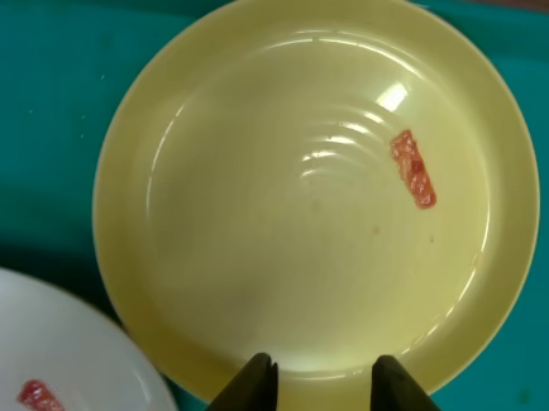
<question>Would the gripper still be short of the yellow-green plate at [297, 228] after advancing 46 mm in the direction it points? Yes or no?</question>
<answer>yes</answer>
<question>quick check: the yellow-green plate at [297, 228] left or right of the tool tip</question>
<answer>left</answer>
